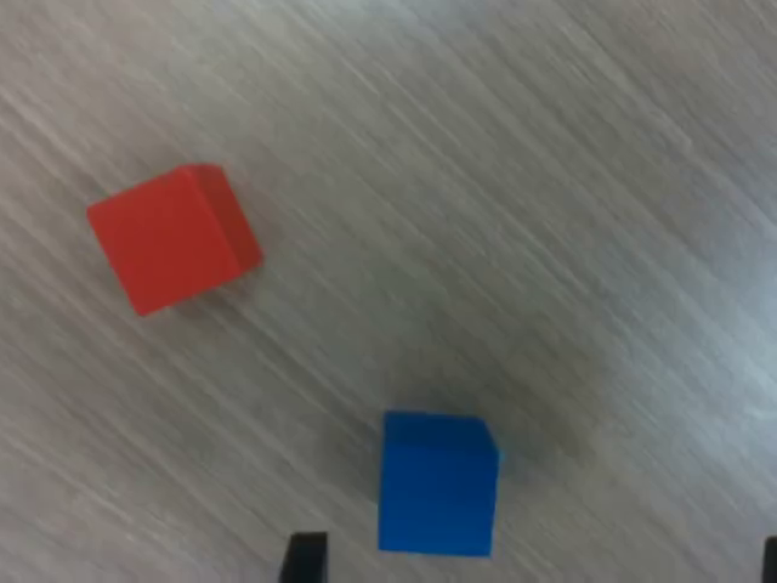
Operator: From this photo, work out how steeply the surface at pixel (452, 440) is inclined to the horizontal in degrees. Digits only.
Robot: 89
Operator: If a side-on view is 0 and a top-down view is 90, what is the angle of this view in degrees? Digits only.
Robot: 81
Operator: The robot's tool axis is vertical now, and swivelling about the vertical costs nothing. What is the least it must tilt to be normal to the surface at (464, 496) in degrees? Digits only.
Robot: 2
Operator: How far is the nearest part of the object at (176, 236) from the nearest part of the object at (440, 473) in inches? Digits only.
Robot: 1.9
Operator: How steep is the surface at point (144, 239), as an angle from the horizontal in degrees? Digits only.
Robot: 2
